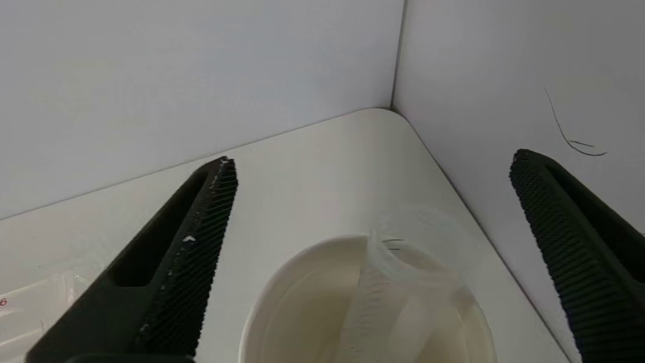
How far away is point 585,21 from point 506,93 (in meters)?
0.051

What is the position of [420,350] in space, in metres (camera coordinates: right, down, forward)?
(0.032, 0.055, 0.126)

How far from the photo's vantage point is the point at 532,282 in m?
0.204

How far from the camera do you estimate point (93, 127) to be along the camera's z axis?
9.03 inches

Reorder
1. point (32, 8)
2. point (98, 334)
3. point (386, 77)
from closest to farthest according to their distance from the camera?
1. point (98, 334)
2. point (32, 8)
3. point (386, 77)

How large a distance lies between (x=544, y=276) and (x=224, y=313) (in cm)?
16.9

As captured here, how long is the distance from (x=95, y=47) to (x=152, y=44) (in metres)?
0.025

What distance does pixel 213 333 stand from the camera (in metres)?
0.215

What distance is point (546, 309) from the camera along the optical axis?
0.655ft

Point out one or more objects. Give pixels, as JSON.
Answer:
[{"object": "empty clear tube", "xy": [389, 287]}]

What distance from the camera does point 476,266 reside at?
228 mm

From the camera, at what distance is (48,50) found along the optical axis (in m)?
0.188

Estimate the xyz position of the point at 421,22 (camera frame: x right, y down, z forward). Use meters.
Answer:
(0.057, -0.092, 0.226)

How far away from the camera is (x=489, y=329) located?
122mm

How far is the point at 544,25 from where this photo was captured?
0.469ft

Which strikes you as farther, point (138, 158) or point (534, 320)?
point (138, 158)

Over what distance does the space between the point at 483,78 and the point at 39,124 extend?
0.757ft

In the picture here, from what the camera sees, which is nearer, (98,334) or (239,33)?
(98,334)
